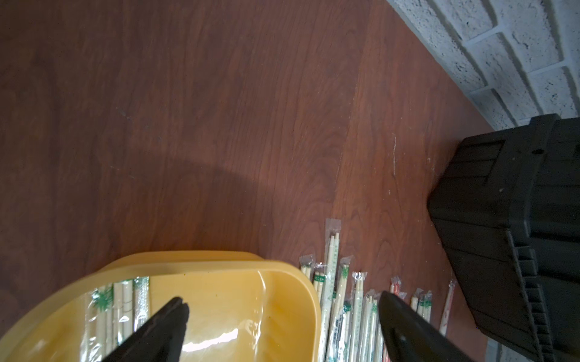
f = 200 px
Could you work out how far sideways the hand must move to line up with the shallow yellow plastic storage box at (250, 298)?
Left by 3.3 cm

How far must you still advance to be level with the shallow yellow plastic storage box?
6.1 cm

